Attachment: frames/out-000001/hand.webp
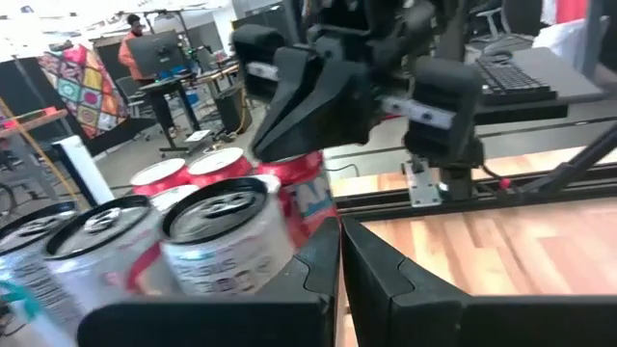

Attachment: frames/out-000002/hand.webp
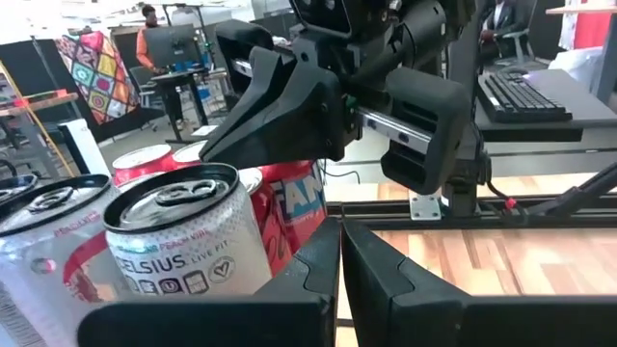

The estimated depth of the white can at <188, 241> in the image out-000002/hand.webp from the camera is 11 cm.
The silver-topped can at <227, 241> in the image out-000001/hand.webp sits 13 cm from the camera.
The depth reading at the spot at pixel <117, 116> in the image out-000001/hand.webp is 493 cm.
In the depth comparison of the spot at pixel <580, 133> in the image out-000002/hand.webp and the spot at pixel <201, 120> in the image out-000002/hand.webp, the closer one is the spot at pixel <580, 133> in the image out-000002/hand.webp.
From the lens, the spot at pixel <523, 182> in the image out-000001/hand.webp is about 57 cm away.
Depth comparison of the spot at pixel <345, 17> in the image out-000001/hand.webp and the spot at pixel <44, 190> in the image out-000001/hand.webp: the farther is the spot at pixel <44, 190> in the image out-000001/hand.webp.
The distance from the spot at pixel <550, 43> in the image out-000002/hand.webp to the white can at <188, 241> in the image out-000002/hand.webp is 528 cm.
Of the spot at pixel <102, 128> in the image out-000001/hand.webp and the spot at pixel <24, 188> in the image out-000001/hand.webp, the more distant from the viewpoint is the spot at pixel <102, 128> in the image out-000001/hand.webp.
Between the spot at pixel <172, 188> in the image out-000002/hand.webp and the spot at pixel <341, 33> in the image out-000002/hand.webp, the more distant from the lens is the spot at pixel <341, 33> in the image out-000002/hand.webp.
